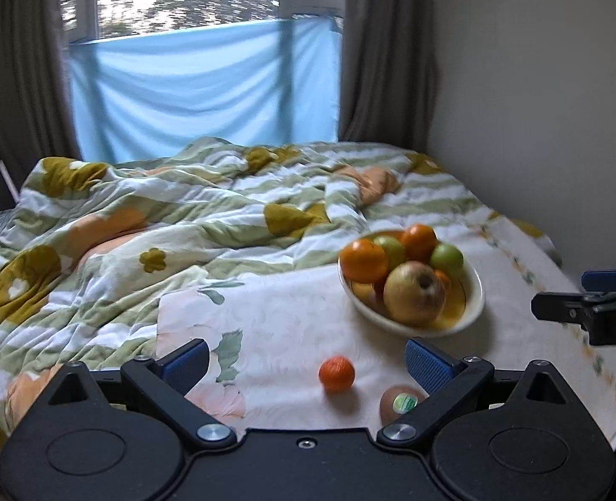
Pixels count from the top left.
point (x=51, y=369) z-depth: 45.6 centimetres
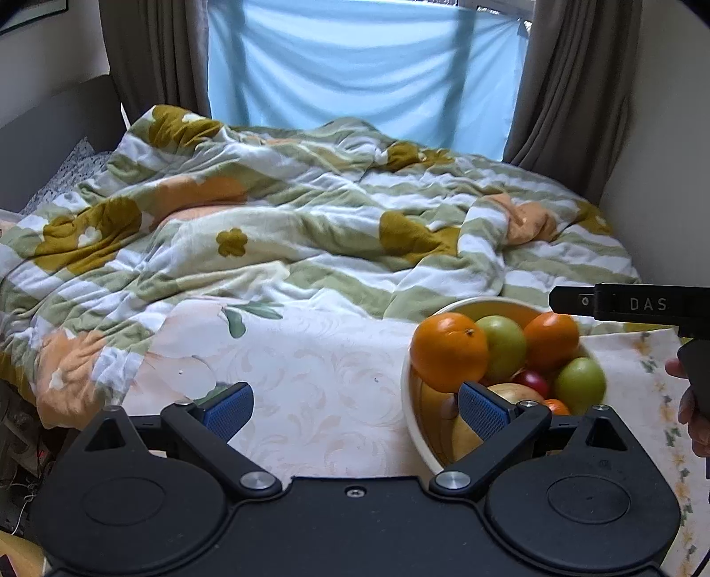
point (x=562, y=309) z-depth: 19.3 centimetres
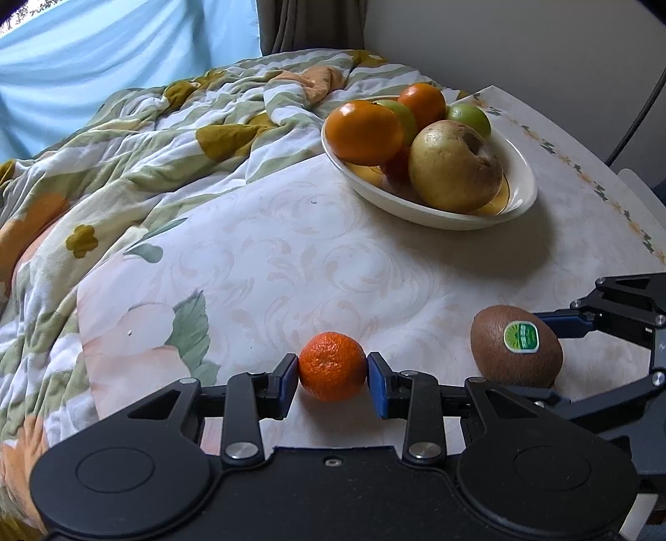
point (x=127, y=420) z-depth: 6.3 centimetres
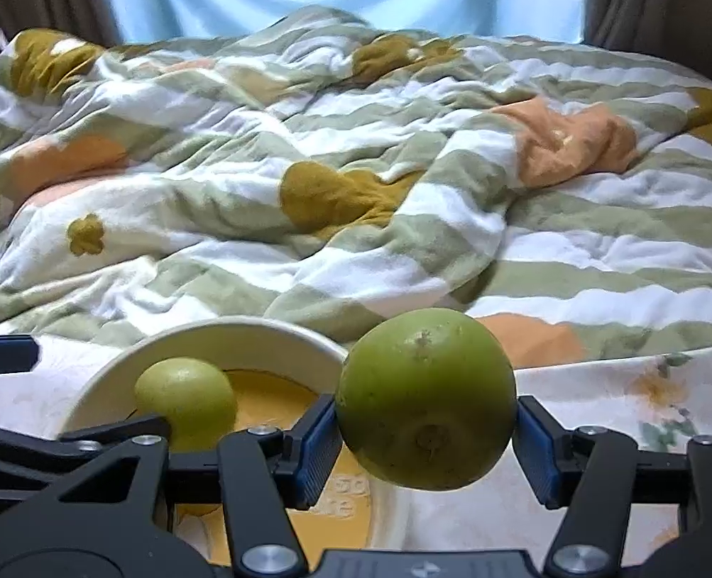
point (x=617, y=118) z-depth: 69.9 centimetres
